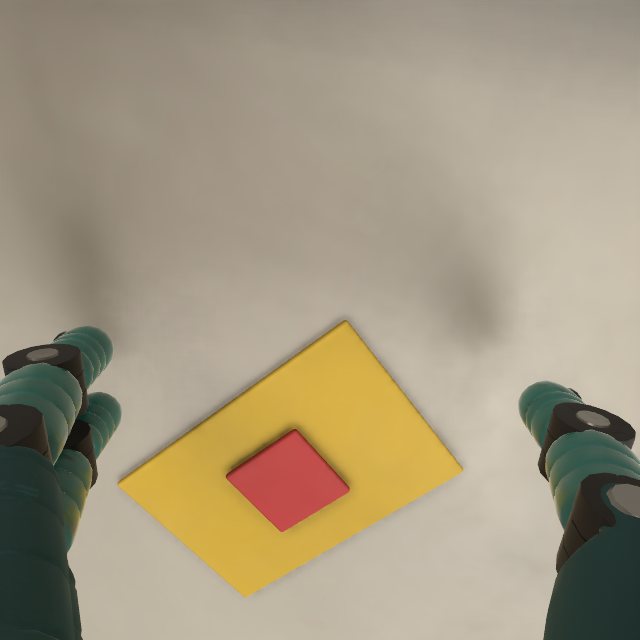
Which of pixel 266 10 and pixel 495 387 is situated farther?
pixel 495 387

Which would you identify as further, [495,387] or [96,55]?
[495,387]

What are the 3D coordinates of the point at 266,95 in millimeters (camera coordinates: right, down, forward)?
(-18, -75, 129)

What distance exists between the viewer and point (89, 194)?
0.456ft

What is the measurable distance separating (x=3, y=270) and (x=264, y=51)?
125 mm

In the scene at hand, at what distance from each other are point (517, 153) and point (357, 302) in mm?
76

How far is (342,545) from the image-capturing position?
19.0 centimetres

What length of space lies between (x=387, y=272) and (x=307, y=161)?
0.049m

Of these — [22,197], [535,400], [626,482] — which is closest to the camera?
[626,482]

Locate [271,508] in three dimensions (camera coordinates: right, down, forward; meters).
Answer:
(-0.022, 0.085, 0.174)

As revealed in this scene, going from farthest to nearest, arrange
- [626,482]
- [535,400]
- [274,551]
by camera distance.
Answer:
[274,551] > [535,400] > [626,482]

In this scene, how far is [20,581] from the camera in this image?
43 millimetres

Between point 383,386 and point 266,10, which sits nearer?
point 266,10

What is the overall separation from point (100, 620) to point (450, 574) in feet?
0.612

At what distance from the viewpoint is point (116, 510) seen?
184 mm

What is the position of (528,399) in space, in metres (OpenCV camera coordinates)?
(0.065, 0.025, 0.121)

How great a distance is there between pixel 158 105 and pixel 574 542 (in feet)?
0.538

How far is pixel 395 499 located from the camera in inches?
6.99

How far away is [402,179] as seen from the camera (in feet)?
0.449

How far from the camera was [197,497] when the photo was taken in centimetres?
17.7

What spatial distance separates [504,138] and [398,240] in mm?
49

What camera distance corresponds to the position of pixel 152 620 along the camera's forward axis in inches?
8.14

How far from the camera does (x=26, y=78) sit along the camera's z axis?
12.7 centimetres
